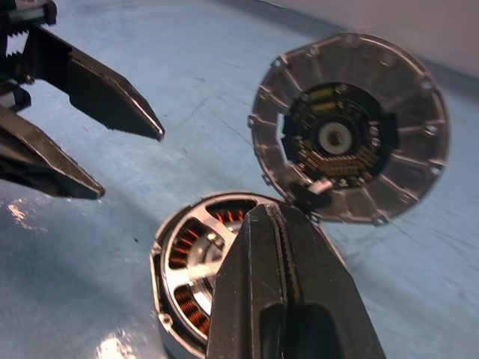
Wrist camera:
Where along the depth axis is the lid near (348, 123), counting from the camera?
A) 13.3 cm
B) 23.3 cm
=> A
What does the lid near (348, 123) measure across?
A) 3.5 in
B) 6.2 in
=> A
